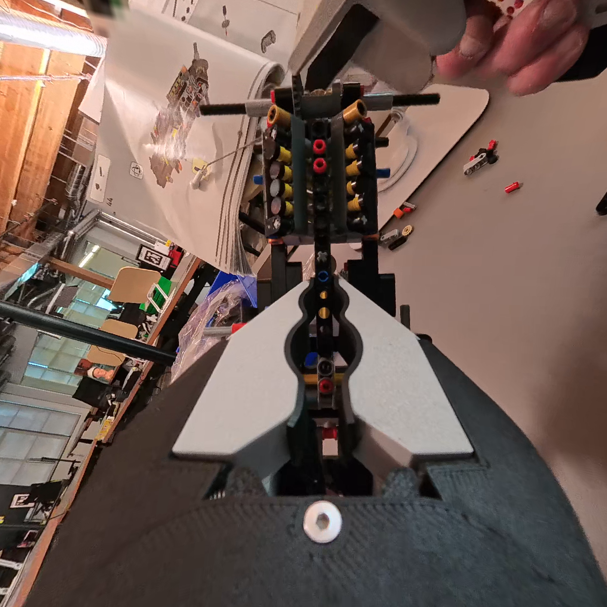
**How much distance separates the camera from the surface at (231, 194) (cm)? Roughly is fine.**
33 cm

**Of the surface at (484, 583) and the surface at (291, 386), which has the smaller depth?**
the surface at (484, 583)

**Guess how far the surface at (358, 482) is from the lens. (in cm) Roughly is fine.**
15 cm

**Looking at this photo, what's the depth of the surface at (495, 312) (cm)? Roughly is fine.**
22 cm

**distance camera the surface at (438, 453)
(in cm) Roughly is fine.**
6 cm

**i need the depth for the surface at (300, 166)
(in cm) Roughly is fine.**
14 cm

